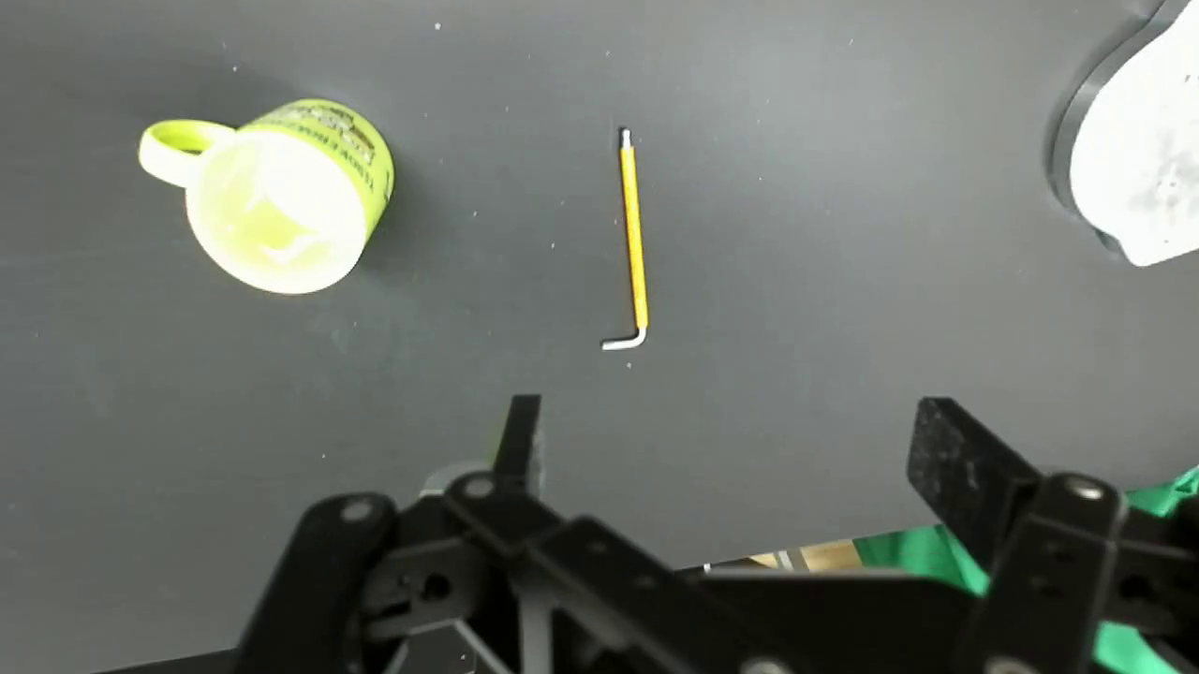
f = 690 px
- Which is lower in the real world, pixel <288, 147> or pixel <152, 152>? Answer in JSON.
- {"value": "pixel <152, 152>"}
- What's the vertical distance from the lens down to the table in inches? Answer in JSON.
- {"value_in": 17.6}
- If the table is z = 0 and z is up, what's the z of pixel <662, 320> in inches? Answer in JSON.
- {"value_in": 0.0}
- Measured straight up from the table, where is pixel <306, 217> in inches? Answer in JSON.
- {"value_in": 3.2}
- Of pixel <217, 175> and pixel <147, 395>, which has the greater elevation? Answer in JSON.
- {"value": "pixel <217, 175>"}
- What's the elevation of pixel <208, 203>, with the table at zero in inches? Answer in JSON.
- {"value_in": 3.7}
